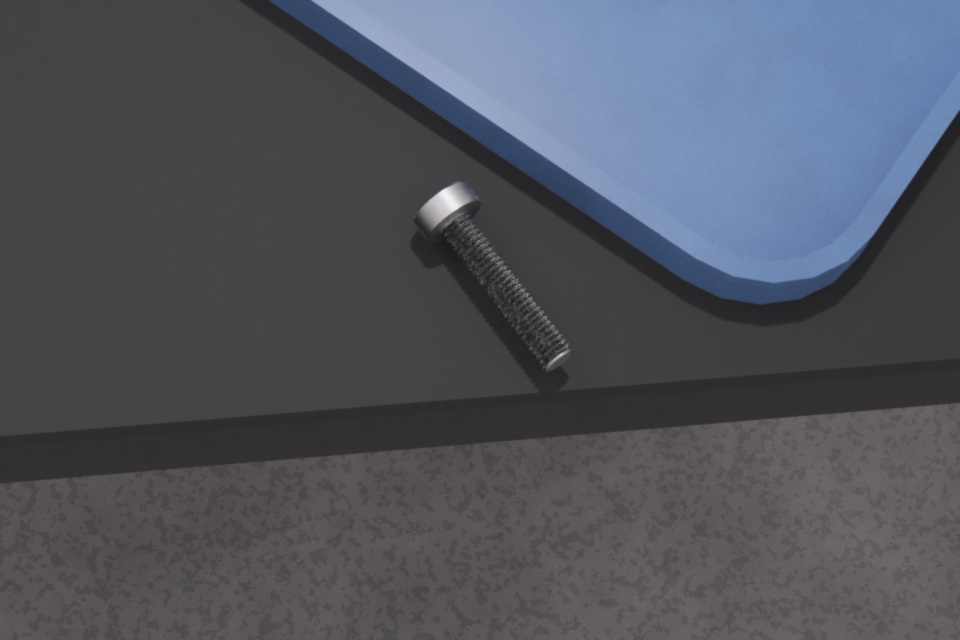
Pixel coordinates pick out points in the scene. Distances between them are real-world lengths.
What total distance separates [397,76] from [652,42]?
0.205ft

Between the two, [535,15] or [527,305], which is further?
[535,15]

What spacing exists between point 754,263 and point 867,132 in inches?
2.02

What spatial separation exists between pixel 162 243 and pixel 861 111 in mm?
169

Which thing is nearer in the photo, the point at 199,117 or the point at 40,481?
the point at 199,117

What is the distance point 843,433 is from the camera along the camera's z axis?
1.185 meters

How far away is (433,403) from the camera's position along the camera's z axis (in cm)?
52.6

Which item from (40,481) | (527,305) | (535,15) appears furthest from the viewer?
(40,481)

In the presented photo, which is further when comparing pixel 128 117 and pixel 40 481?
pixel 40 481

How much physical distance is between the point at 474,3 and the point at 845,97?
0.300 ft

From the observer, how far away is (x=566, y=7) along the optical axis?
56.2cm

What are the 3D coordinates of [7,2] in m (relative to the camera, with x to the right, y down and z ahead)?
(-0.111, -0.074, 0.550)

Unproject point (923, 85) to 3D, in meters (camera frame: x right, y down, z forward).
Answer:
(0.107, -0.056, 0.565)

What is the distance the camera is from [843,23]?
569mm

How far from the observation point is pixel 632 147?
21.68 inches

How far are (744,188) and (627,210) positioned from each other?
0.034 metres

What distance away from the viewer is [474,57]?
0.555 meters

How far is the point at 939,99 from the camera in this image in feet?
1.812

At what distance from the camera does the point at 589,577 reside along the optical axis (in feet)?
3.753

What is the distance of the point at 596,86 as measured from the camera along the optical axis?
55.5cm

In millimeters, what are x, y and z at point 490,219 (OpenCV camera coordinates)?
(2, -23, 543)

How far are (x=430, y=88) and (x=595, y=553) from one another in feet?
2.074

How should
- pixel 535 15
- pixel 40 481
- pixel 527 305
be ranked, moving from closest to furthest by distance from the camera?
pixel 527 305, pixel 535 15, pixel 40 481
